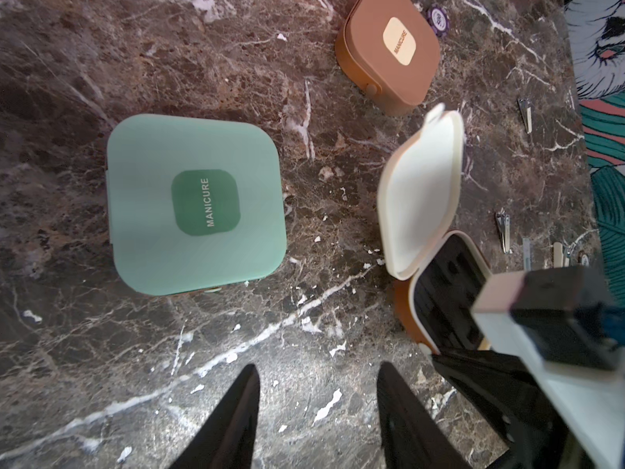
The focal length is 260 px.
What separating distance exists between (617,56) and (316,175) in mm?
726

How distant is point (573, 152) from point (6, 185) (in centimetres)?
76.5

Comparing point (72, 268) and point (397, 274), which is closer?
point (72, 268)

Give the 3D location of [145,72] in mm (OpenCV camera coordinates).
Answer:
(-119, -109, 188)

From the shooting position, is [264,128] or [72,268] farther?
[264,128]

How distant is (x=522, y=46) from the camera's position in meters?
0.433

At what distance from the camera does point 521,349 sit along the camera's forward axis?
0.124 m

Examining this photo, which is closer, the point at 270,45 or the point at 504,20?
the point at 270,45

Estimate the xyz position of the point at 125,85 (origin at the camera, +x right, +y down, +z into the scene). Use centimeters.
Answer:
(-13.0, -9.7, 18.2)

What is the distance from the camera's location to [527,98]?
428 millimetres

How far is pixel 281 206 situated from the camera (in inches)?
7.72

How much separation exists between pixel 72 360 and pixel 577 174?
751 millimetres

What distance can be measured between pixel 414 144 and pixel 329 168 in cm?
8.8

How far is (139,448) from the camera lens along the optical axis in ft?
0.565

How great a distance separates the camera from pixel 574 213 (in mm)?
472

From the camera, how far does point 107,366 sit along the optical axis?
16.8 centimetres

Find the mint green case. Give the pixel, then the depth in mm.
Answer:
(195, 203), 172 mm

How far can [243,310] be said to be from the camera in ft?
0.675

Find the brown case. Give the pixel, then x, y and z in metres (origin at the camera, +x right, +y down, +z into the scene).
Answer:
[390, 52], at (0.078, -0.171, 0.257)
